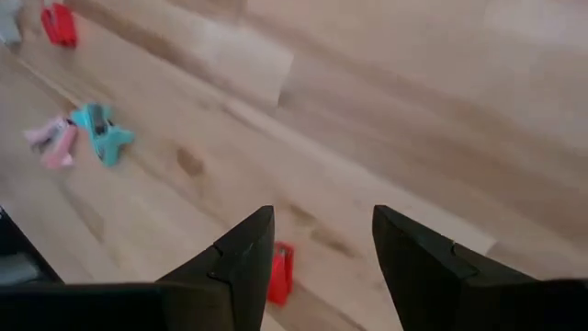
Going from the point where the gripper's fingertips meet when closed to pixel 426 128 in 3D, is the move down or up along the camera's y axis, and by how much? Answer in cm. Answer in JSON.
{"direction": "up", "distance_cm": 3.7}

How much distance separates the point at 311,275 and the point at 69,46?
33.0 cm

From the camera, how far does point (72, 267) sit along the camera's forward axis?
0.360 meters

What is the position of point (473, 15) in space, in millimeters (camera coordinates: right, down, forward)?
(79, -67, 132)

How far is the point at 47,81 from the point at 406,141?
395 millimetres

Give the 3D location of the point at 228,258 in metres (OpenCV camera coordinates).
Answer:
(-0.016, 0.021, 0.067)

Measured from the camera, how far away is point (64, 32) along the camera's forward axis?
291 millimetres

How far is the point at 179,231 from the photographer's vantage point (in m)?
0.255

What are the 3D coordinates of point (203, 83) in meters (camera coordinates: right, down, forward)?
(-0.070, -0.062, 0.221)

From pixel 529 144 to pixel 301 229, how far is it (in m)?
0.128

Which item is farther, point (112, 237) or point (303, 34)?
point (112, 237)

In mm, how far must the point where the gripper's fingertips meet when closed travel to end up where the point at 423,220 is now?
69

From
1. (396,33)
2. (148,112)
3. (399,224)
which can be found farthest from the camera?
(148,112)

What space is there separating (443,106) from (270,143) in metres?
0.105

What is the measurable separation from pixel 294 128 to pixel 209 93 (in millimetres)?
76

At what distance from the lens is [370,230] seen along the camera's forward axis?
6.68 inches

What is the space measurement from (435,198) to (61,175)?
0.400 meters

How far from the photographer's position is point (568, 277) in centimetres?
12.6

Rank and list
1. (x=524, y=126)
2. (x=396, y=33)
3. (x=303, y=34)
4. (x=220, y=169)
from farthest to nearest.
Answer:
(x=220, y=169) → (x=303, y=34) → (x=396, y=33) → (x=524, y=126)

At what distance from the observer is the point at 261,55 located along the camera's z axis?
193mm

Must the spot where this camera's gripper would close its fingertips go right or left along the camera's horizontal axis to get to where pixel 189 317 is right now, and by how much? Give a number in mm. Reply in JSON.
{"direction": "left", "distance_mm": 26}

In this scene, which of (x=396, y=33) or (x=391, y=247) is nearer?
(x=391, y=247)

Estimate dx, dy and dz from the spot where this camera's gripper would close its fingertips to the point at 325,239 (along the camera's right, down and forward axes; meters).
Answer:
(0.007, 0.027, 0.077)

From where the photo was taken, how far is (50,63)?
0.327m

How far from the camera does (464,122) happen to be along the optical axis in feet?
0.453

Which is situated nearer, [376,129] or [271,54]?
[376,129]

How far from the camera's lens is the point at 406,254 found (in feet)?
0.261
